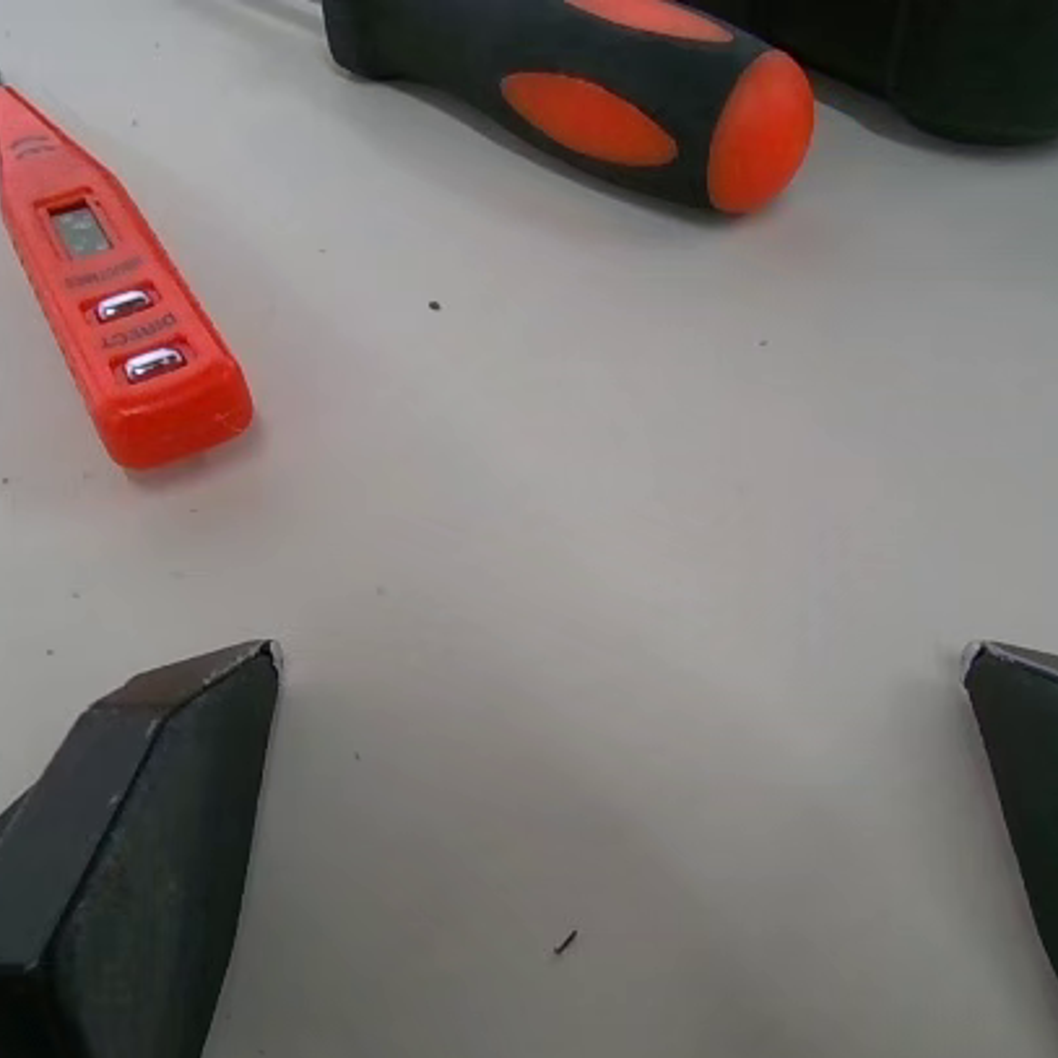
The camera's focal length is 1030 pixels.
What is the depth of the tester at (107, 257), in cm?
13.6
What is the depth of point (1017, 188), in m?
0.160
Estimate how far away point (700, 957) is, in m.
0.091
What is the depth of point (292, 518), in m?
0.122
